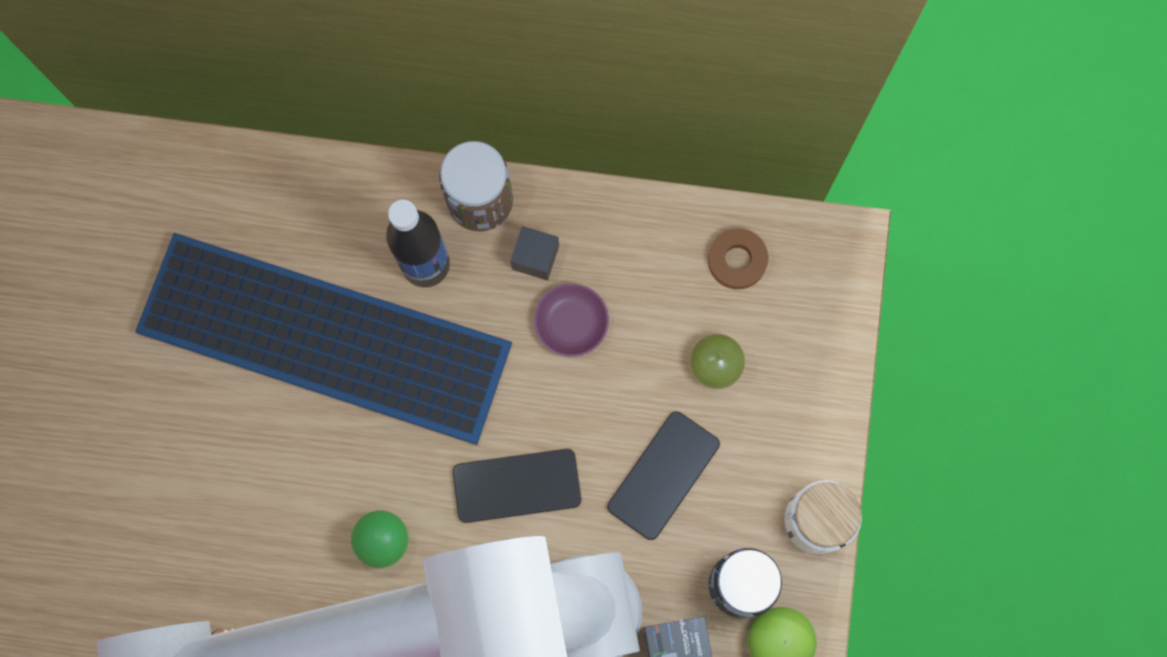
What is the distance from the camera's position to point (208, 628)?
4.579ft

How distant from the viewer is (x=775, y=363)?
190.1 cm

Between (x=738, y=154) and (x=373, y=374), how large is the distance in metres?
0.951

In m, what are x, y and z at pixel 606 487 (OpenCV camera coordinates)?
(0.027, 0.188, 1.874)

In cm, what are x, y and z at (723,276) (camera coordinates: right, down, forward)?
(16.8, -6.3, 190.2)

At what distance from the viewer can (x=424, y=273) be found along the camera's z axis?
185.0 cm

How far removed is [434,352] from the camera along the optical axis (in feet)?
6.209

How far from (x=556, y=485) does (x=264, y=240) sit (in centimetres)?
46.7

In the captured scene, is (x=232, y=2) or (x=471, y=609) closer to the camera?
(x=471, y=609)

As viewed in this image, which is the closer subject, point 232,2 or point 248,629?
point 248,629

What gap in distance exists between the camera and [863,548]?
2.797 metres

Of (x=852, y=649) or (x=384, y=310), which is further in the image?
(x=852, y=649)

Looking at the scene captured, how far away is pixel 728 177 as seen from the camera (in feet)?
9.011

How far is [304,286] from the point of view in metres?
1.906

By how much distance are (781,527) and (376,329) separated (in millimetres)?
534

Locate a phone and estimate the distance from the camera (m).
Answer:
(663,475), 1.868 m

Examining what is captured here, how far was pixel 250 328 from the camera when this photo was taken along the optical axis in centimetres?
189.9

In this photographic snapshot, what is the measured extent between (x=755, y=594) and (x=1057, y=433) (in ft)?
4.235
